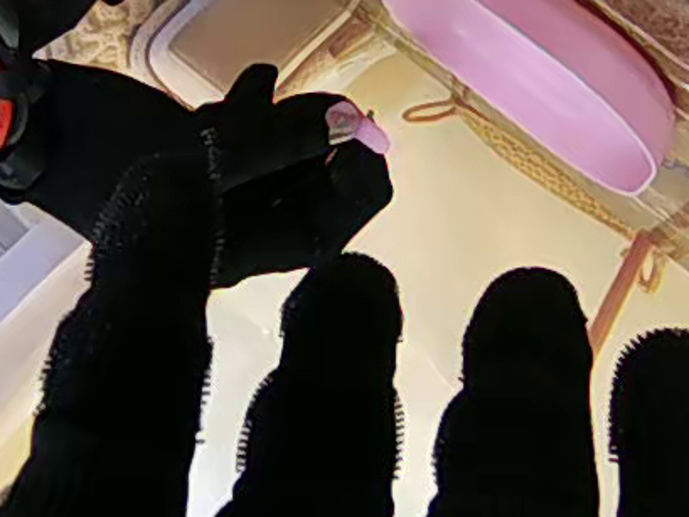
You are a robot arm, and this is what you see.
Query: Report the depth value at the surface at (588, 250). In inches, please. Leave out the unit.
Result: 25.4
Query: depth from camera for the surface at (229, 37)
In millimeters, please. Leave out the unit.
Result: 669
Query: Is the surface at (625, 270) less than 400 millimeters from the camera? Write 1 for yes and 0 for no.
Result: 0
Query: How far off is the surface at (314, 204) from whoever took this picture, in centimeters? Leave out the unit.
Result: 33.5
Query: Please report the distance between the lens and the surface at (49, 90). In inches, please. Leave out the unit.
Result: 10.8
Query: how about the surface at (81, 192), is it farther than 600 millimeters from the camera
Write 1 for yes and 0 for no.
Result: 0
